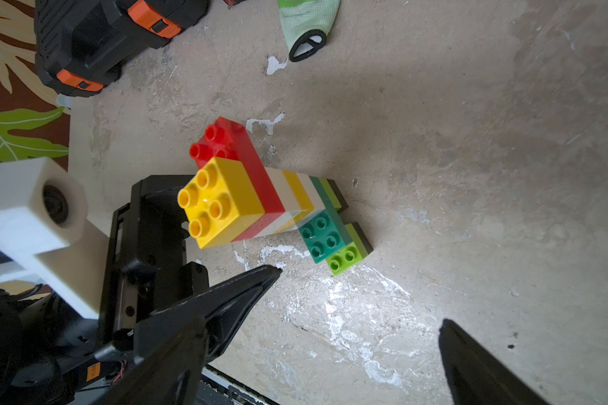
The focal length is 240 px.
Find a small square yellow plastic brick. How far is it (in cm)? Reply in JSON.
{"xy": [220, 203], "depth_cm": 11.3}
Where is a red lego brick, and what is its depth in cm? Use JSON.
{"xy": [225, 141], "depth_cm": 14.3}
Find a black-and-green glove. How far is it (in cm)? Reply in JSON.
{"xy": [308, 3], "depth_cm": 25.3}
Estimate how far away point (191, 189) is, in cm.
12.4
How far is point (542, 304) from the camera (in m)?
0.181
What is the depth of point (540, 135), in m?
0.182
